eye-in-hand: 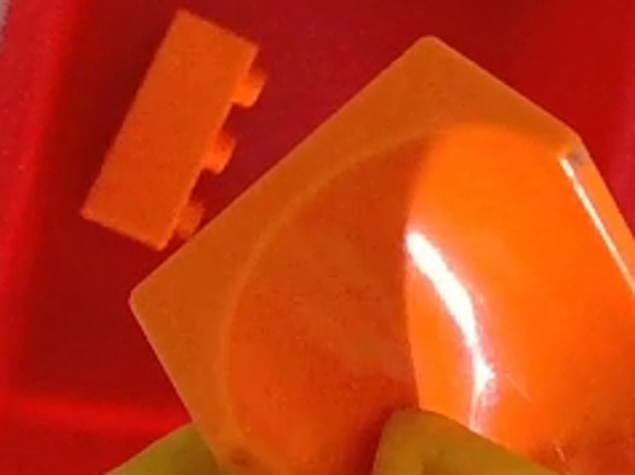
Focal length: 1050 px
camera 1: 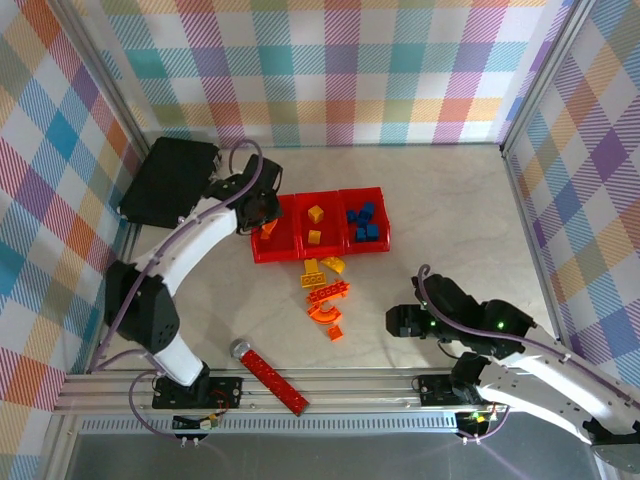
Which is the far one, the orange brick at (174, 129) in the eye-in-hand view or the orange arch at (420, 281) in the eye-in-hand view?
The orange brick

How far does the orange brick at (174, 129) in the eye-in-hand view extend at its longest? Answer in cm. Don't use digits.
Five centimetres

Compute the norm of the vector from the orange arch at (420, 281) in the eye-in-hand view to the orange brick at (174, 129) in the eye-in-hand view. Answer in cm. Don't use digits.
Fourteen centimetres

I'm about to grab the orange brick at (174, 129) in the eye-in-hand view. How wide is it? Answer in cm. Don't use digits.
Two centimetres

